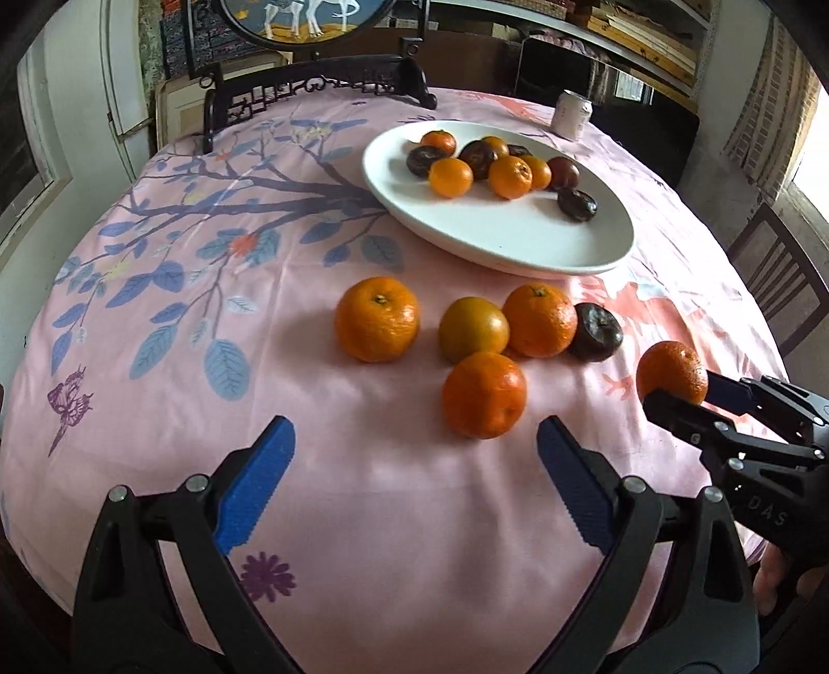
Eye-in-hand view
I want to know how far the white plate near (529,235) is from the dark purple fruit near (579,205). about 0.071 m
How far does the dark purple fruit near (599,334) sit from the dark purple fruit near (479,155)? about 0.198 m
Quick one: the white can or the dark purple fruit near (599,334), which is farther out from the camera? the white can
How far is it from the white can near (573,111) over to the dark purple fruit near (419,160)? about 0.374 m
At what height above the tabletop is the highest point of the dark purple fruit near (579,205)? about 0.028 m
